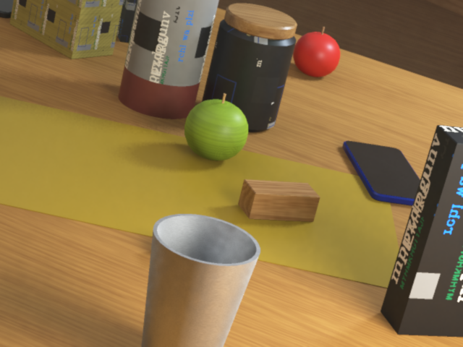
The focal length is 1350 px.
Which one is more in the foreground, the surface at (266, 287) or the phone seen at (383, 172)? Pretty sure it's the surface at (266, 287).
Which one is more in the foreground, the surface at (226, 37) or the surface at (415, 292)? Pretty sure it's the surface at (415, 292).
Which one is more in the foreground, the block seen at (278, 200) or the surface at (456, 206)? Pretty sure it's the surface at (456, 206).
